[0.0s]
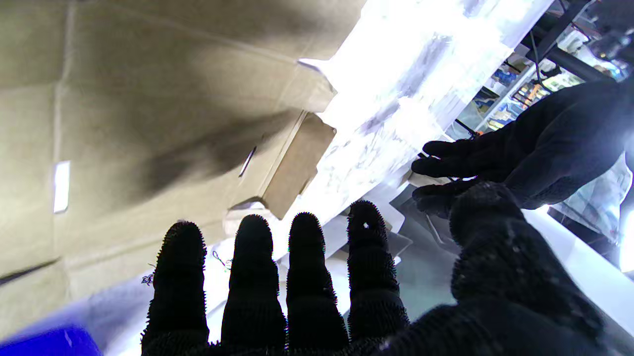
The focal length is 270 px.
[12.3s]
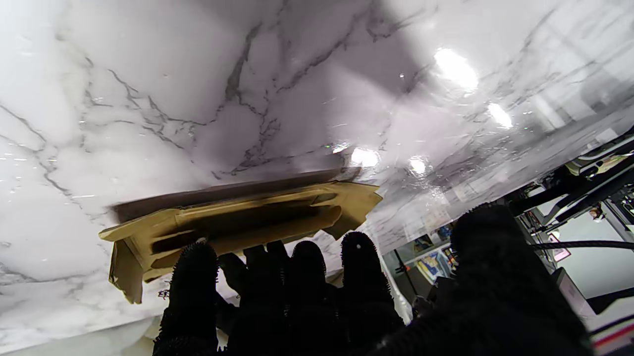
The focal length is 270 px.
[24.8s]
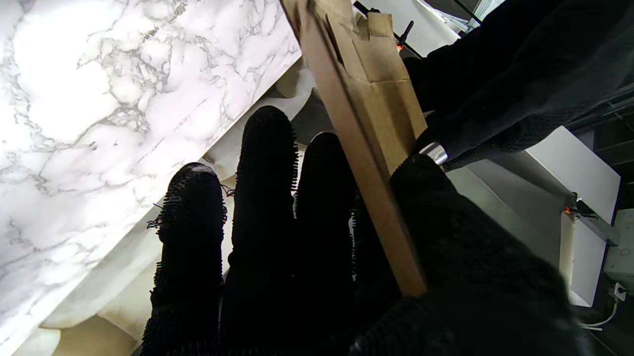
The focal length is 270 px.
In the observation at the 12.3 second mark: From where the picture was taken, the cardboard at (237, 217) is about 199mm away.
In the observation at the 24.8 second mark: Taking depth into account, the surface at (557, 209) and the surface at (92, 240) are 1469mm apart.
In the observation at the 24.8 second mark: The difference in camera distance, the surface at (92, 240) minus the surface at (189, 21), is 98mm.
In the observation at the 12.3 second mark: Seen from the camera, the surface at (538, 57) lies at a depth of 173mm.
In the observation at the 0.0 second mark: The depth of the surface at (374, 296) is 102mm.
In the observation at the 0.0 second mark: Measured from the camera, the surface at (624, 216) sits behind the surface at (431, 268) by 926mm.
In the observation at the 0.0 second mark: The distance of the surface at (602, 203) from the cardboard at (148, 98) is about 2724mm.
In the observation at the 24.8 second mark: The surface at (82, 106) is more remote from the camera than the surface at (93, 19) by 32mm.
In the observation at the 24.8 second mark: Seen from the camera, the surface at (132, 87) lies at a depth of 211mm.
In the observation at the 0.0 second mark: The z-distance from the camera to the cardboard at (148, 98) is 115mm.
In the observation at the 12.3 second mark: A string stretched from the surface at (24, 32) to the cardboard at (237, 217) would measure 147mm.
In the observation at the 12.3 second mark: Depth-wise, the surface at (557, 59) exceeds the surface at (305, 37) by 85mm.
